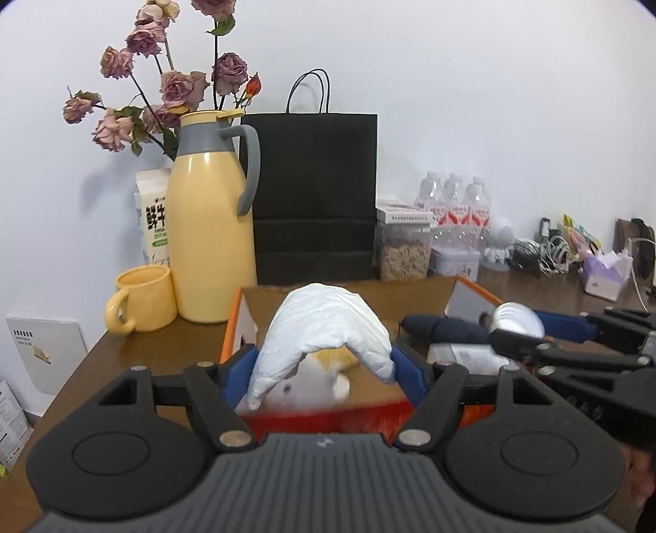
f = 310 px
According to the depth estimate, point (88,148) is 53.7cm from the camera.
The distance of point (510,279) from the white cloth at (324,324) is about 65.5cm.
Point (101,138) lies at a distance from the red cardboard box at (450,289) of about 59.6cm.
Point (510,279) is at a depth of 63.3cm.
